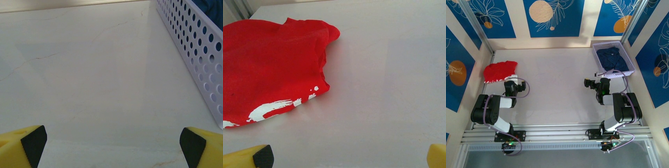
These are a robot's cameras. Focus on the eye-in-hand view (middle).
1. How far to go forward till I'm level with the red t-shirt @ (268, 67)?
About 3.8 inches
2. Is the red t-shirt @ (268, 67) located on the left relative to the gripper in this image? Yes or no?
Yes
